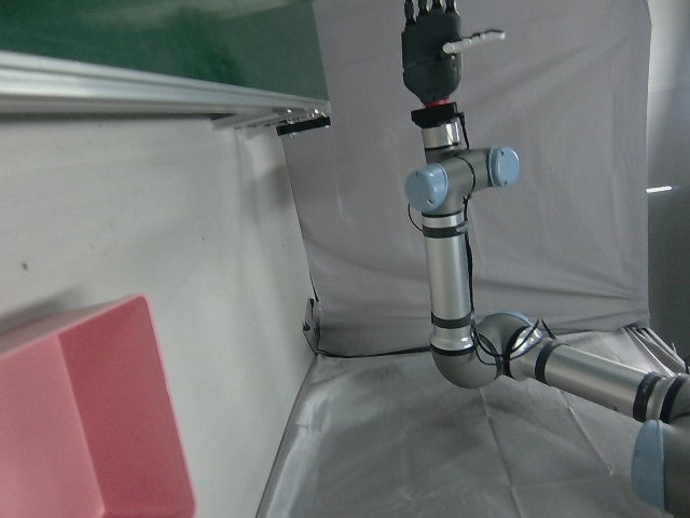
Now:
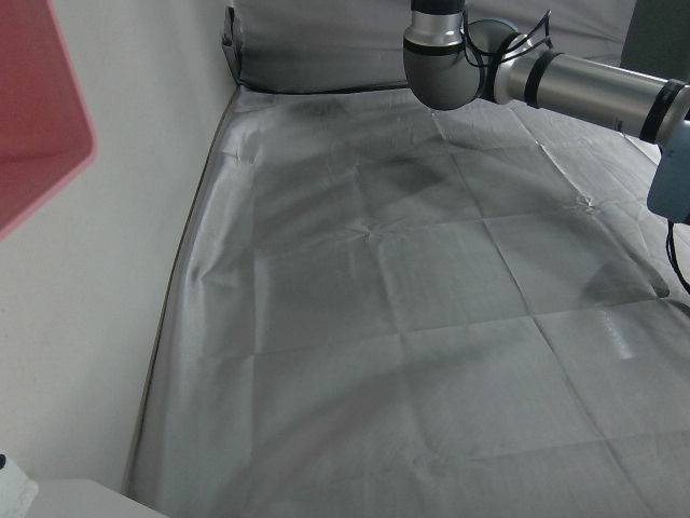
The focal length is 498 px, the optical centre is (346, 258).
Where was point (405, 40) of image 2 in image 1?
[431, 341]
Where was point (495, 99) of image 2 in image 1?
[513, 377]
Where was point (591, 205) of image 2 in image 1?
[612, 474]
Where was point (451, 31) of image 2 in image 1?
[464, 338]
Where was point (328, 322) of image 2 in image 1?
out of view
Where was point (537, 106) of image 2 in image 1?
[548, 384]
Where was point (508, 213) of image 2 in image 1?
[535, 481]
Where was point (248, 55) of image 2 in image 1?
[325, 328]
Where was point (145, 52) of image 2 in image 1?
[241, 373]
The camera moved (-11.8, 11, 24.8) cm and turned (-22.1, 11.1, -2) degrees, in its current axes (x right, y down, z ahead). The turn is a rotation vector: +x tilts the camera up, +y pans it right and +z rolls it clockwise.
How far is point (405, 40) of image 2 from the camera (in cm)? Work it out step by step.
In image 1: (431, 341)
Lens distortion: small
Corrected for the turn = (431, 341) rotated by (22.1, -11.1, 2) degrees = (333, 147)
Parallax in y = 147 − 40 = 107 px
Pixels from centre = 147 − 258 = -111 px
Depth = (focal length × move down − pixels from centre × move ahead) ÷ parallax = (498 × 11 − (-111) × 24.8) ÷ 107 = (5478 − (-2752.8)) ÷ 107 = 8230.8 ÷ 107 = 76.9 cm
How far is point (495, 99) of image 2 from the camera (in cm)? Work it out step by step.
In image 1: (513, 377)
Lens distortion: small
Corrected for the turn = (513, 377) rotated by (22.1, -11.1, 2) degrees = (407, 184)
Parallax in x = 407 − 495 = -88 px
Pixels from centre = 407 − 346 = 61 px
Depth = (focal length × move right − pixels from centre × move ahead) ÷ parallax = (498 × (-11.8) − 61 × 24.8) ÷ (-88) = (-5876.4 − 1512.8) ÷ (-88) = -7389.2 ÷ (-88) = 84.0 cm
